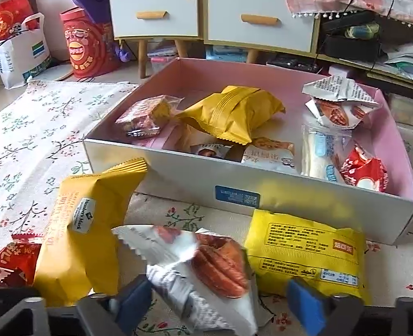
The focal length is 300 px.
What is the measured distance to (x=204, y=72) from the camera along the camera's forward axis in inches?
14.36

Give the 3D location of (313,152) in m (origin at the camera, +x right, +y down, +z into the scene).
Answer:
(0.088, -0.014, 0.238)

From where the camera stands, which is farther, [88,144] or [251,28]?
[251,28]

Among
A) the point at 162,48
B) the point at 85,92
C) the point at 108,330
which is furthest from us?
the point at 162,48

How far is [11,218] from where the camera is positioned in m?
0.233

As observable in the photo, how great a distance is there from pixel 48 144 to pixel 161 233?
0.256 metres

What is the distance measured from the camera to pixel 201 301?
112mm

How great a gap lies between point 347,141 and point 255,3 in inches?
31.92

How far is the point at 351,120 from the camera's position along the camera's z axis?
274 mm

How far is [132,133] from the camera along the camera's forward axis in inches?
9.85

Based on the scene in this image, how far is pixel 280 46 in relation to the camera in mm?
964

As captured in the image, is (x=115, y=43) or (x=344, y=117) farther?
(x=115, y=43)

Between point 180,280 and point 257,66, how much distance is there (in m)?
0.290

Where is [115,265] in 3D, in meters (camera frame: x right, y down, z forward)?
(-0.057, 0.058, 0.173)

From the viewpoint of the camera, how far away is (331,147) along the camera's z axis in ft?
0.780

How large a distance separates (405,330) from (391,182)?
7.56 inches

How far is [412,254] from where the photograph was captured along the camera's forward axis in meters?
0.184

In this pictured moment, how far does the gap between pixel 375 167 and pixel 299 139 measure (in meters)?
0.106

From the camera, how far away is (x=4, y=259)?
6.47 inches

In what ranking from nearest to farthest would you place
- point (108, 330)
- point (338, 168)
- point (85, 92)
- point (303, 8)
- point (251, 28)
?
1. point (108, 330)
2. point (338, 168)
3. point (85, 92)
4. point (303, 8)
5. point (251, 28)

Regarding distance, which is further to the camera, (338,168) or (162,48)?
(162,48)

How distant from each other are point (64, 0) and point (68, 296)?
173.4cm

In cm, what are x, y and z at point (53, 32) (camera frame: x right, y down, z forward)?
(-88.9, -81.8, 146.8)
